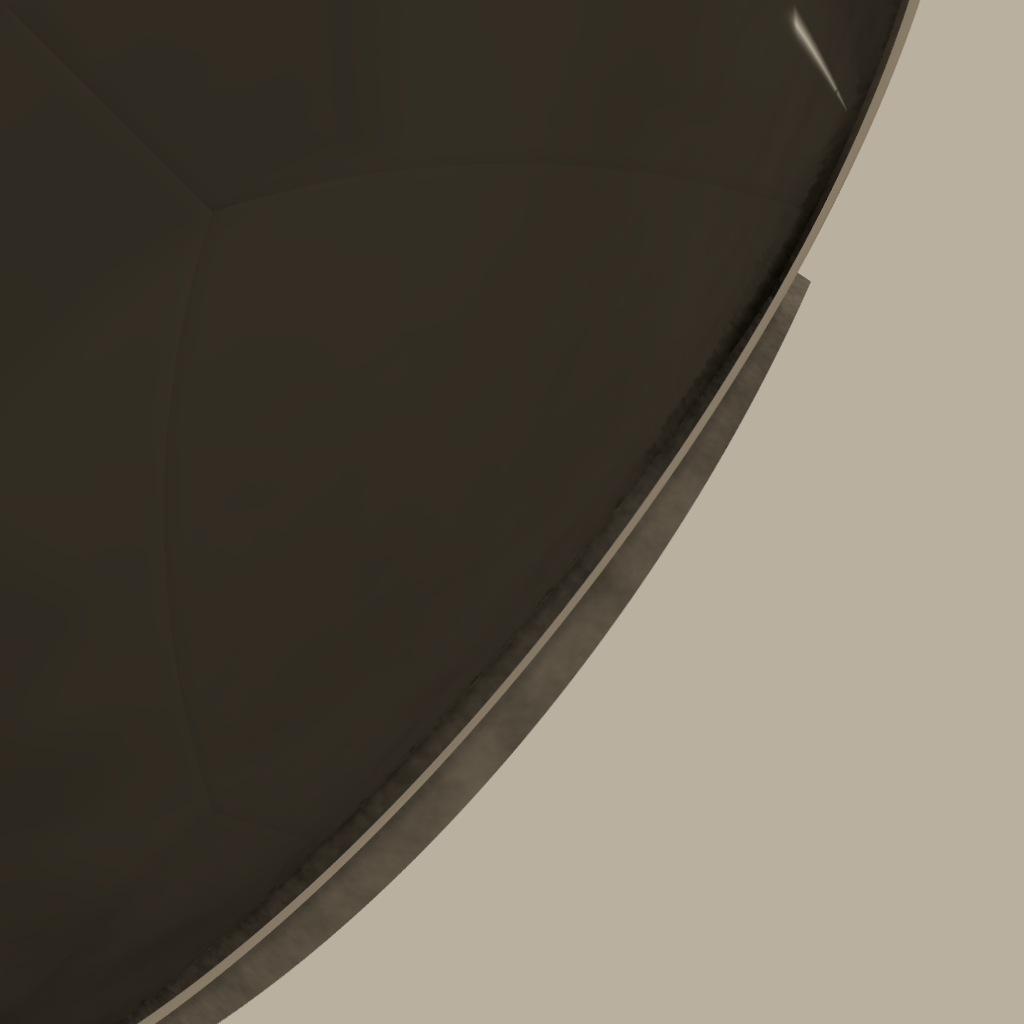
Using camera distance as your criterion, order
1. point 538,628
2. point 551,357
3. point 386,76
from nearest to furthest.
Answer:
point 386,76 → point 551,357 → point 538,628

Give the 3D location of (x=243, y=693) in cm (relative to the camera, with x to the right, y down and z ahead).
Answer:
(-14.4, 9.7, 19.3)

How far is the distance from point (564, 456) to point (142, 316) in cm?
41.0

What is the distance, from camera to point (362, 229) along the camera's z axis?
0.325ft

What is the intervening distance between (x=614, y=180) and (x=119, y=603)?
272 mm

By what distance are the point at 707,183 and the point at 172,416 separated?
0.40 meters

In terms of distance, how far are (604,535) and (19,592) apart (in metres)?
1.69

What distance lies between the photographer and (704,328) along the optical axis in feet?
2.44

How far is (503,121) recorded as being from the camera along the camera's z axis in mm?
103

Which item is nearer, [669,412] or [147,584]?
[147,584]

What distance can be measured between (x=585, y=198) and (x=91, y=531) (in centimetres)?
22.8

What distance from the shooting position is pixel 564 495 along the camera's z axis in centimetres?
59.0

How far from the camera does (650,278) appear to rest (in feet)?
1.04

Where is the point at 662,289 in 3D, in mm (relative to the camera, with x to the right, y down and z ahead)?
(140, -208, 362)

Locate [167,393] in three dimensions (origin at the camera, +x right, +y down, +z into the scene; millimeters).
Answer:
(-83, -28, 82)

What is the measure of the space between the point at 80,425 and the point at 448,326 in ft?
0.43

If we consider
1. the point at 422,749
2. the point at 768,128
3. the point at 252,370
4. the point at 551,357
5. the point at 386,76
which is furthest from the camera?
the point at 422,749

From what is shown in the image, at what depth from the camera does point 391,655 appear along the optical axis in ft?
1.26

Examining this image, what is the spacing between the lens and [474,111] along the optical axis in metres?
0.09

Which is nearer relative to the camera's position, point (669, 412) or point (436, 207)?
point (436, 207)

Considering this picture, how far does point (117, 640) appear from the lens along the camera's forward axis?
0.10 metres

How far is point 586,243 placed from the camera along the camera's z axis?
0.657ft

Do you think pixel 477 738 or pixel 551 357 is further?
pixel 477 738
